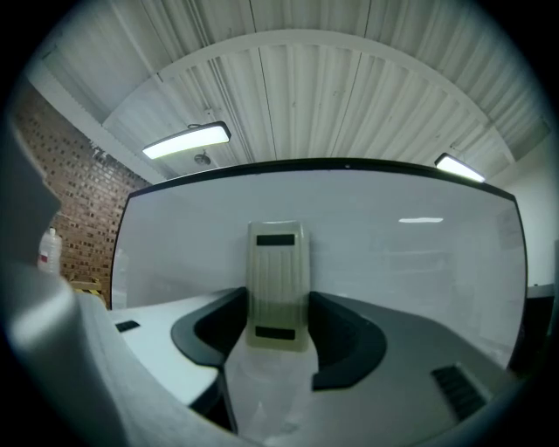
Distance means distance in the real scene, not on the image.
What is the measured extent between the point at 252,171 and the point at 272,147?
1.698 metres

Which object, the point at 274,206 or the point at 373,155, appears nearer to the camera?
the point at 274,206

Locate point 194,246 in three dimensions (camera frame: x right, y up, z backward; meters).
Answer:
(-0.117, -0.037, -0.166)

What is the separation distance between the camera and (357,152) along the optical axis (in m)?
1.489

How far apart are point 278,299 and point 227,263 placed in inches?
2.92

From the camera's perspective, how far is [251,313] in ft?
0.310

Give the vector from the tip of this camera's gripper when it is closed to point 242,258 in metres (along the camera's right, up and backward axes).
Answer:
(-0.032, 0.010, -0.034)

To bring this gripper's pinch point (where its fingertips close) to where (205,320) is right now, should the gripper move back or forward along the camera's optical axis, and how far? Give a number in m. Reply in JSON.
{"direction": "back", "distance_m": 0.056}

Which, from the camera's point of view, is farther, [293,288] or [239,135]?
[239,135]

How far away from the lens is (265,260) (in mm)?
103

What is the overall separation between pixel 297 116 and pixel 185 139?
113.7 centimetres

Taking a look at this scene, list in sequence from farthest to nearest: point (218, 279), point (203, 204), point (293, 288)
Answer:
point (203, 204) → point (218, 279) → point (293, 288)

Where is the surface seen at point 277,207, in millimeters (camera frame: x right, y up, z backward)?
(0, 17, -170)

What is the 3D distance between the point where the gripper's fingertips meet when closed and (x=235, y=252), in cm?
5.7

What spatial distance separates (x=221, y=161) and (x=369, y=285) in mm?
2329

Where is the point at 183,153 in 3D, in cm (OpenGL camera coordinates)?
(-151.3, 108.9, -173.6)

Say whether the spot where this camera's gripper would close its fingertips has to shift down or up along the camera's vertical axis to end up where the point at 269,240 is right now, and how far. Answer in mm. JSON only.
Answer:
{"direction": "up", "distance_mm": 37}

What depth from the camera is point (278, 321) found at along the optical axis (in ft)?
0.301

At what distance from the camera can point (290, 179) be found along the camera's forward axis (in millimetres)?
179

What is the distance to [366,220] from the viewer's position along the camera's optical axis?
139 millimetres

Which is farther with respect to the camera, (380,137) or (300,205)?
(380,137)

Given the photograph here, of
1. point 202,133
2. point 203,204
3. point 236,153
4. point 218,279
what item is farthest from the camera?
point 236,153

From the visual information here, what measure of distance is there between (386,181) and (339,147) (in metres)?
1.726

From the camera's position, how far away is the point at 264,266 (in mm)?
102

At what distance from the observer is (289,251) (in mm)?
101

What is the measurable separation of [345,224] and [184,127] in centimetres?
207.0

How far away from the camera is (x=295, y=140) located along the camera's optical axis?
4.880ft
